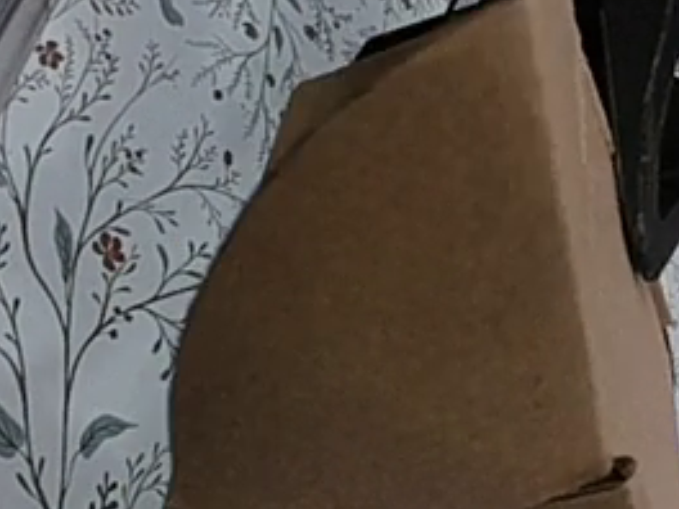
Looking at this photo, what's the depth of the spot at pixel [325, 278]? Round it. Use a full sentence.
The camera sees the spot at pixel [325, 278] at a depth of 9cm.
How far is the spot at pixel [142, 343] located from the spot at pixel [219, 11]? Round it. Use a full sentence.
From the spot at pixel [142, 343] to the spot at pixel [219, 11] it is 21cm.
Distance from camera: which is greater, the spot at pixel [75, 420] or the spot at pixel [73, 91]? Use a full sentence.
Of the spot at pixel [75, 420] and the spot at pixel [73, 91], the more distant from the viewpoint is the spot at pixel [73, 91].
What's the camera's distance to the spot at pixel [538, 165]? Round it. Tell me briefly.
The depth of the spot at pixel [538, 165] is 8cm.
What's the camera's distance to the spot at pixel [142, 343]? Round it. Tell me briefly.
The spot at pixel [142, 343] sits 35cm from the camera.
